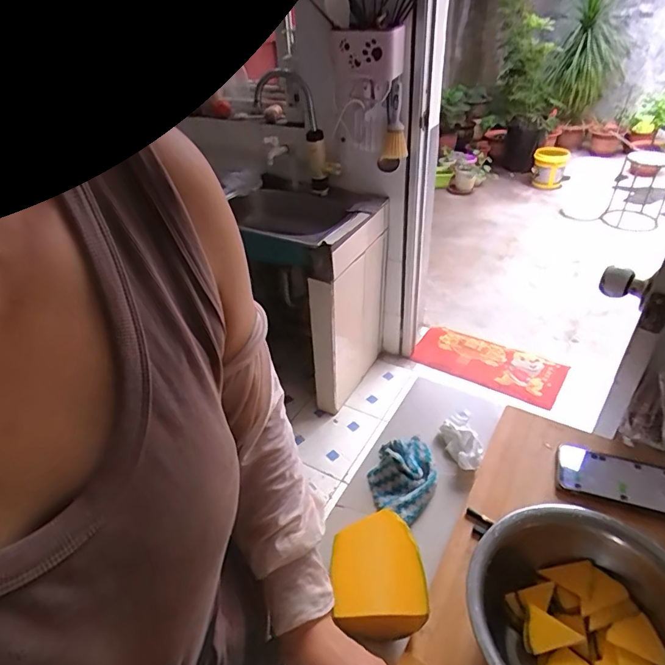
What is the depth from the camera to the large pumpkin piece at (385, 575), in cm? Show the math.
Edges: (381, 509), (380, 641)
Real size across the view ~ 14.5 cm
Apparent size = sqrt((381 - 380)**2 + (641 - 509)**2) = 132 px
Focal length ~ 470 px
Distance from the camera = focal length * real size / apparent size = 470 * 14.5 / 132 = 51.6 cm
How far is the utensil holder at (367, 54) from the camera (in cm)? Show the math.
Edges: (331, 53), (404, 53)
Real size across the view ~ 21.6 cm
Apparent size = 404 - 331 = 73 px
Distance from the camera = focal length * real size / apparent size = 470 * 21.6 / 73 = 139.1 cm
